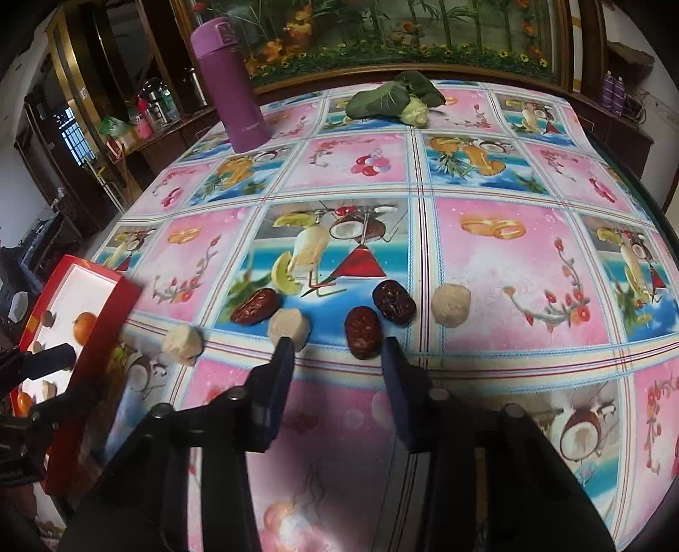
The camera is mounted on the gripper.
### How far off is point (307, 449) from whoever took this picture? I need it in centimeters. Round it. Tell me briefly.
Estimated at 11 cm.

### Point (478, 362) vs point (118, 246), which is nearer the lens? Answer in a sentence.
Point (478, 362) is in front.

### From this vantage point, how far off is point (512, 446)? I need it in centimeters. Round it. Tell me briefly.
5 cm or so.

